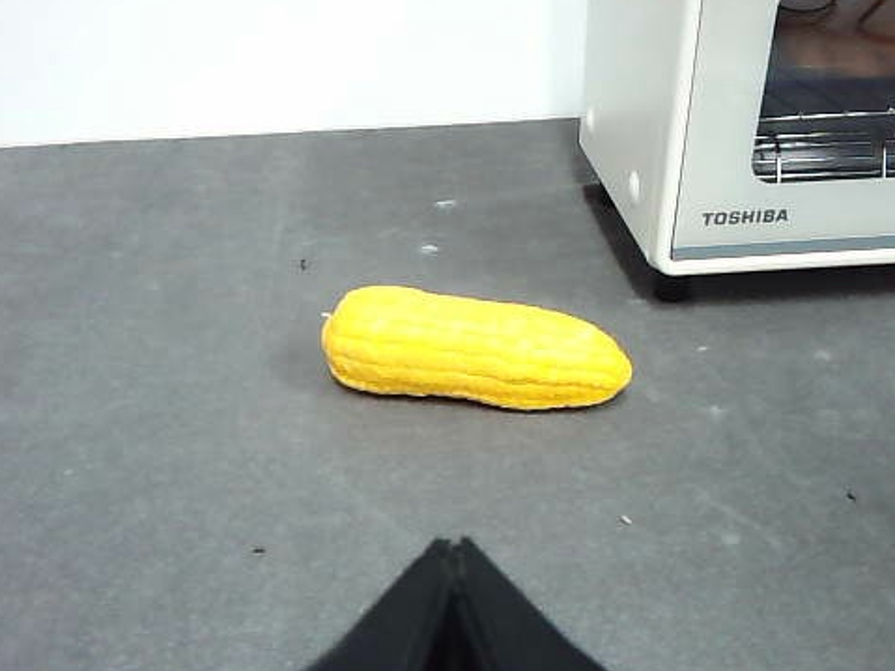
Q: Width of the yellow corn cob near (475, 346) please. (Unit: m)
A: About 0.044 m.
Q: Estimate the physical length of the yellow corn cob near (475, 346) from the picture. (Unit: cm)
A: Roughly 13.6 cm.
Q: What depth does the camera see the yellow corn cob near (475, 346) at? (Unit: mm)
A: About 353 mm.
